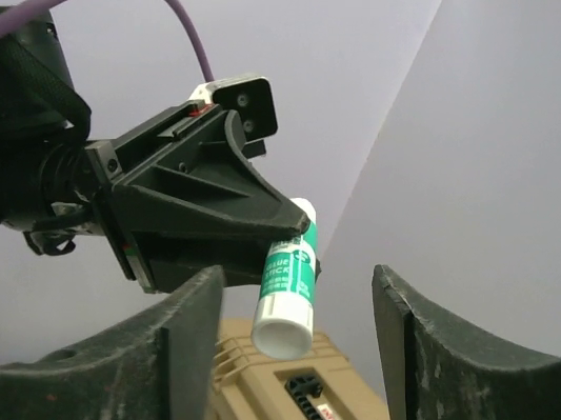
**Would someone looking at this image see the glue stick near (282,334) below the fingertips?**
yes

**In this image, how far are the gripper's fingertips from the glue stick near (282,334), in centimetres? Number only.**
2.5

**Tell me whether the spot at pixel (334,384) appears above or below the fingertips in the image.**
below

